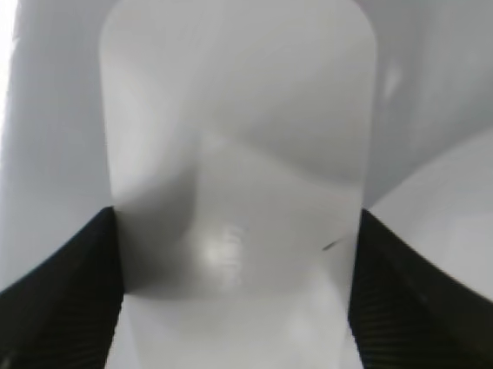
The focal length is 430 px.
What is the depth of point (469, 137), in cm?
12.5
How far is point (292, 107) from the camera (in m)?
0.096
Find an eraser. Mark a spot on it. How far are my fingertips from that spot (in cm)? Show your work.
Where the fingertips would meet: at (232, 234), depth ~ 12.1 cm
Eraser: at (236, 142), depth ~ 9.9 cm
Forward = object depth - fingertip depth = 9.9 - 12.1 = -2.2 cm
Right of the fingertips ~ 0.1 cm
Down from the fingertips ~ -2.6 cm
Straight-line distance = sqrt(forward**2 + right**2 + down**2) = sqrt((-2.2)**2 + 0.1**2 + (-2.6)**2) = 3.4 cm
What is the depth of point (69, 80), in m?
0.131
